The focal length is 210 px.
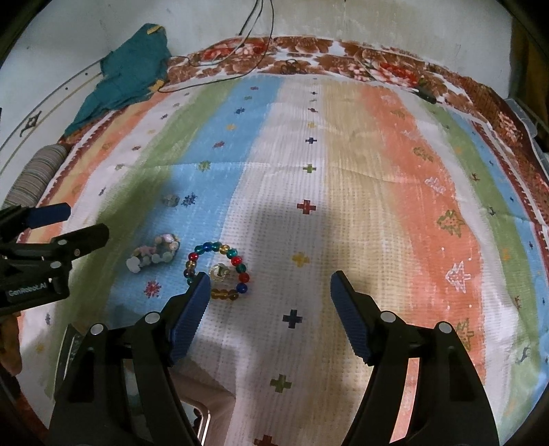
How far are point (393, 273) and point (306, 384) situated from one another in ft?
0.414

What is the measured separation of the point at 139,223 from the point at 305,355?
0.788ft

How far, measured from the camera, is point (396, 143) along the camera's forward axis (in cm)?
28.4

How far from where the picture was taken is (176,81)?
568mm

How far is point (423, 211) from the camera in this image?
20.9 centimetres

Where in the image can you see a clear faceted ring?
(220, 273)

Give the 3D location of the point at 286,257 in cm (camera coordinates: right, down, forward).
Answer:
(1.1, 3.1, 19.5)

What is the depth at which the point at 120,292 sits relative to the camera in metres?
0.178

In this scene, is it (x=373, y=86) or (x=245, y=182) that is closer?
(x=245, y=182)

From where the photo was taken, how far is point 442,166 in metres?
0.255

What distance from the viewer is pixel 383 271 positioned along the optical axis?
17.7 cm

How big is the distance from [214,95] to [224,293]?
46.1 cm

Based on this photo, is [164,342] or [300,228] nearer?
[164,342]

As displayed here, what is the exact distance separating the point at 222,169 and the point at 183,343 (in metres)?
0.236

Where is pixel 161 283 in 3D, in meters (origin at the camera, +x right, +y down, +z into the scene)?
(-0.115, 0.060, 0.187)

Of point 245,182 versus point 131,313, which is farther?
point 245,182

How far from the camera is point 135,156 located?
0.317 m

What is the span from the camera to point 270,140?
296 millimetres
